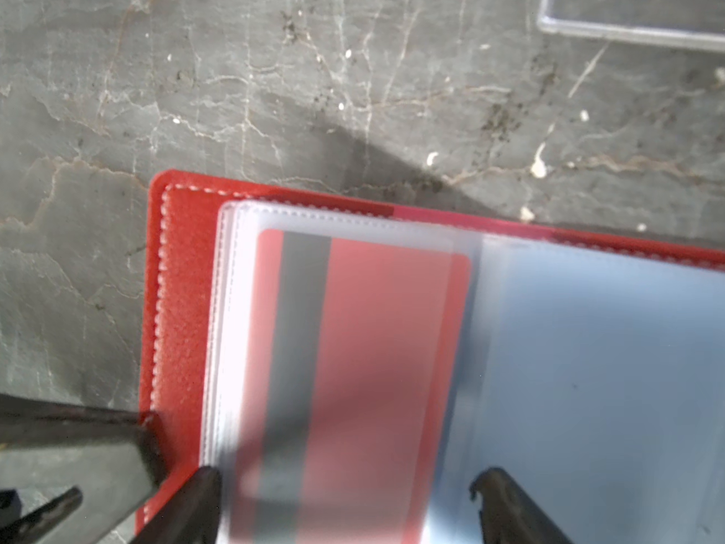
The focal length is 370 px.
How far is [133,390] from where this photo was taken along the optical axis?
15.8 cm

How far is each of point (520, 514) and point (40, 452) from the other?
0.101m

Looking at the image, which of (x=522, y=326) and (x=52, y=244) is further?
(x=52, y=244)

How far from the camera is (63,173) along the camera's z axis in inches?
6.49

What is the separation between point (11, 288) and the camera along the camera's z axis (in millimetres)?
185

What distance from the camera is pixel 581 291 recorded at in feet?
0.282

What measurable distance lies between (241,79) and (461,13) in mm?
74

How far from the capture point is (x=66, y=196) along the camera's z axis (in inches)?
6.50

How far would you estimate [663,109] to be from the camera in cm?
9.0

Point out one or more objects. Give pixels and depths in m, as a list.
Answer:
- credit card (385, 369): 0.085 m
- card holder (178, 313): 0.084 m

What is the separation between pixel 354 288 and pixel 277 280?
0.054ft

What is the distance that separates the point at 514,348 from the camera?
0.091m

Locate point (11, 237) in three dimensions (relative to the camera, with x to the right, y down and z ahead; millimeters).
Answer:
(-176, -16, 182)

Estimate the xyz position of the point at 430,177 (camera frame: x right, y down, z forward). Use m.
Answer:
(0.019, -0.026, 0.109)

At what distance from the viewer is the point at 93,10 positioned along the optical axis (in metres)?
0.152

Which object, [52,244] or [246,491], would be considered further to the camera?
[52,244]

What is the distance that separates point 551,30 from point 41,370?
9.70 inches
